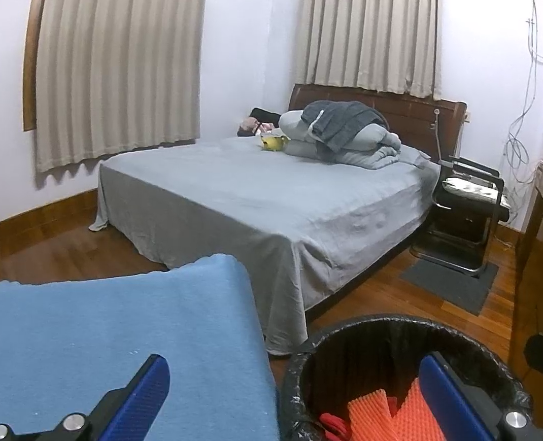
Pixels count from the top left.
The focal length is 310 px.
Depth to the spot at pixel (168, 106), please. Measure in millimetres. Its depth is about 2590 millimetres.
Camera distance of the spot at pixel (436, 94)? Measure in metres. Its depth is about 2.154 metres.
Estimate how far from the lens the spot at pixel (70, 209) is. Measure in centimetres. I'd estimate 215.5 centimetres.
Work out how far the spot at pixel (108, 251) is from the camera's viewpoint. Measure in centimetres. 170.3 centimetres from the camera.
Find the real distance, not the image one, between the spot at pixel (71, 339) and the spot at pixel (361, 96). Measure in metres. Roughly 2.846 metres.
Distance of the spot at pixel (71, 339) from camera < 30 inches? Yes
